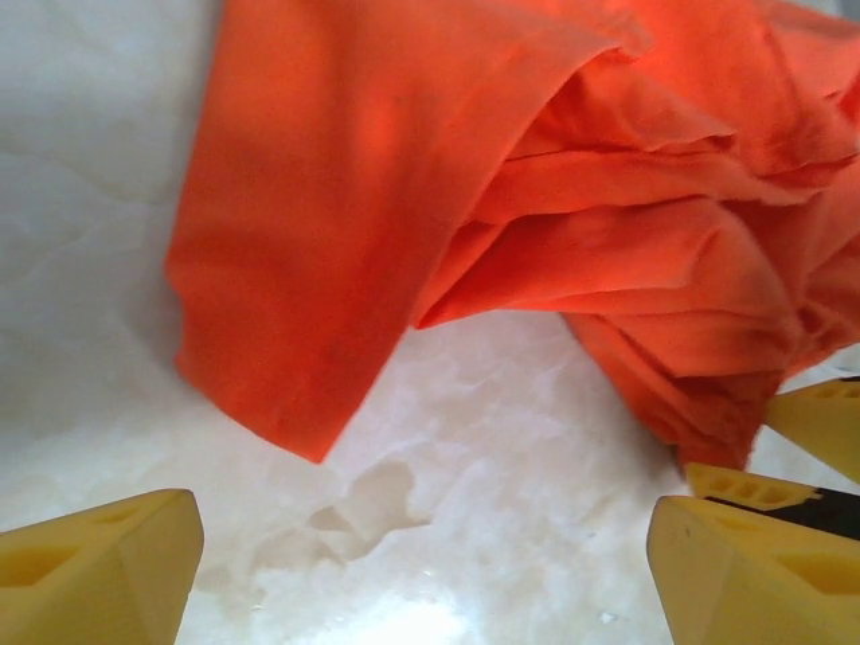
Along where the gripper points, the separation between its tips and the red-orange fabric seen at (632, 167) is 5 inches.
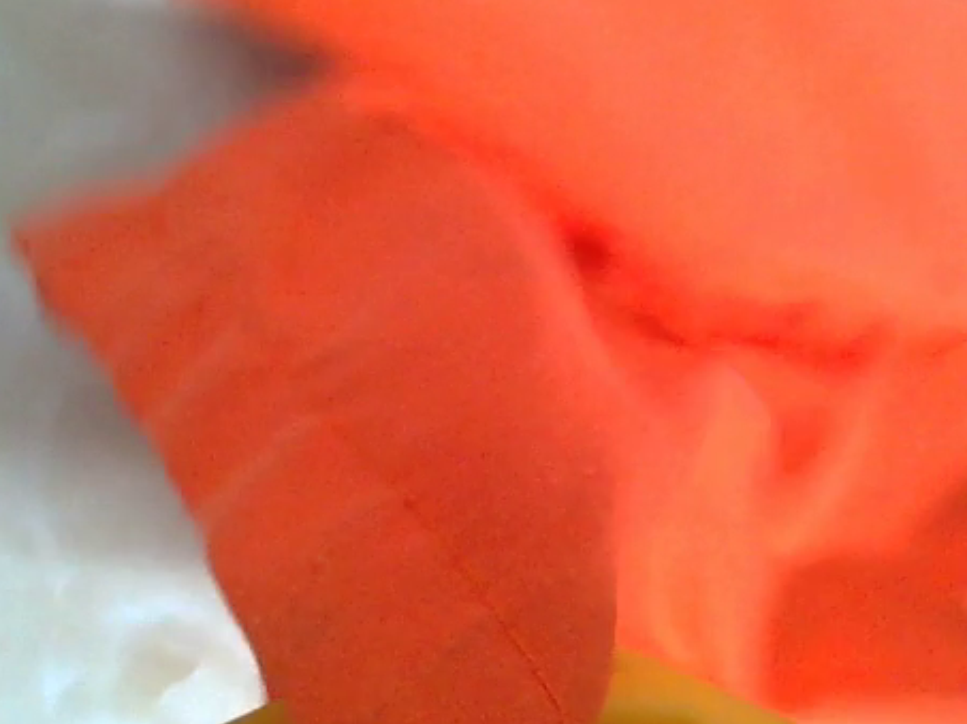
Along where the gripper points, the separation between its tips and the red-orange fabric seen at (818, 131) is 6 inches.
